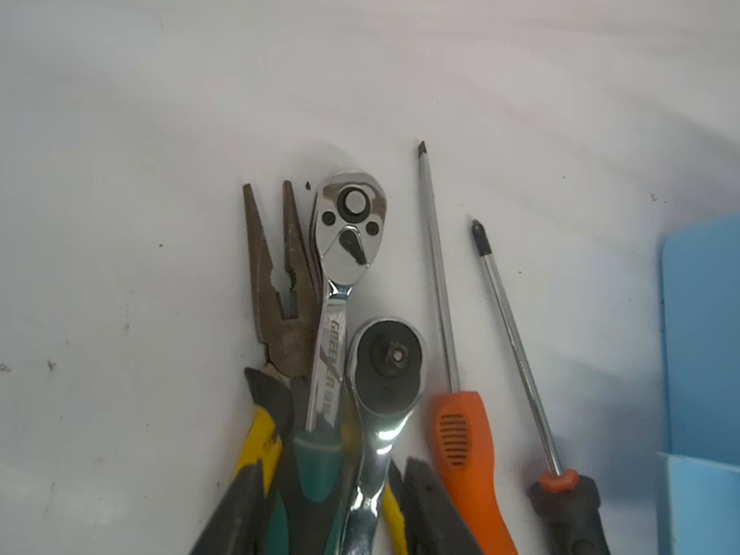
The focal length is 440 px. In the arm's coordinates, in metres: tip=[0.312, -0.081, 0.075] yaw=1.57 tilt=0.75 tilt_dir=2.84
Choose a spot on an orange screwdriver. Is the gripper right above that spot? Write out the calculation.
Orange screwdriver: pixel (461, 437)
Where the gripper would land: (291, 449)
Error right in the picture ≈ 0.064 m
Error up in the picture ≈ 0.000 m
Picture right, in the arm's axes = (cos(yaw), sin(yaw)) = (cos(1.57), sin(1.57)) = (0.001, 1.000)
Picture up, in the arm's axes = (-sin(yaw), cos(yaw)) = (-1.000, 0.001)
Move = error right × picture right + error up × picture up = 0.064 × (0.001, 1.000) + 0.000 × (-1.000, 0.001) = (0.000, 0.064) m
New position = tip + move = (0.312, -0.081) + (0.000, 0.064) = (0.312, -0.017) m
Length of the move = √(0.000² + 0.064²) = 0.064 m
Lined up (within 0.02 m)? 0.064 ≥ 0.02, so no
